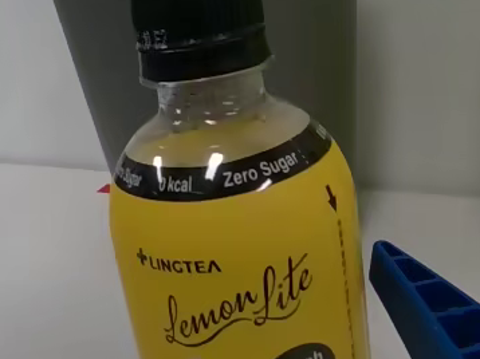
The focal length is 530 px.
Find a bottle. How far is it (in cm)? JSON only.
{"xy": [248, 311], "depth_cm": 11.1}
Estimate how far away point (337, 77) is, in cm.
30.6
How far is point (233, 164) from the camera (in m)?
0.11
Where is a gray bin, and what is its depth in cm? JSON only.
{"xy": [311, 15], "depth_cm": 27.9}
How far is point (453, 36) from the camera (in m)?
0.38
